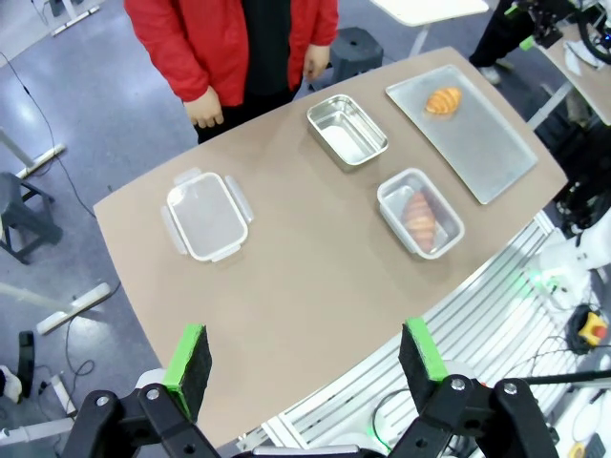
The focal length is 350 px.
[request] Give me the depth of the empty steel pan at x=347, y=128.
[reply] about 82.8 cm
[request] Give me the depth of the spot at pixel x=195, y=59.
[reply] about 66.0 cm
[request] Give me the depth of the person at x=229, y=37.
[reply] about 63.6 cm
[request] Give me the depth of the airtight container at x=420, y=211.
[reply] about 72.7 cm
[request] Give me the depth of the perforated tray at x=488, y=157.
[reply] about 84.3 cm
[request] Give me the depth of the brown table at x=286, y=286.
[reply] about 68.4 cm
